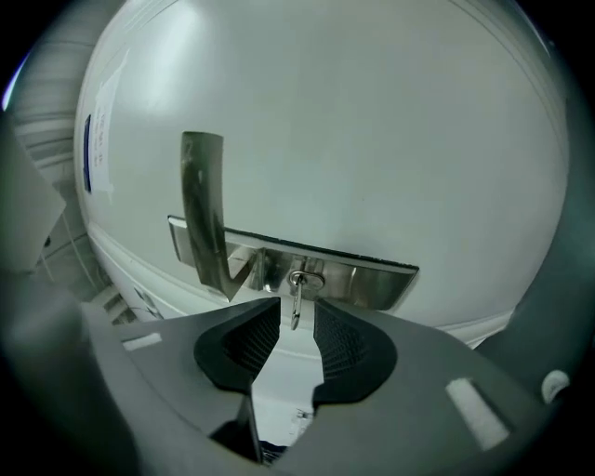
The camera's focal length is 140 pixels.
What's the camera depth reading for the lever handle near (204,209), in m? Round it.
around 0.09 meters
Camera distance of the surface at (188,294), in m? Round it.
around 0.20 meters
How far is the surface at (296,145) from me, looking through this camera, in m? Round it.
around 0.10 meters
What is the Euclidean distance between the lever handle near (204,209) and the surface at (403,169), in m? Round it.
around 0.15 meters
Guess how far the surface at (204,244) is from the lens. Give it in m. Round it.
around 0.09 meters
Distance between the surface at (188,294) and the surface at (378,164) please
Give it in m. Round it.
around 0.31 meters
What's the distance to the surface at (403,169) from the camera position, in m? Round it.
around 0.09 meters
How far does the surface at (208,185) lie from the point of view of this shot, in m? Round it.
around 0.09 meters
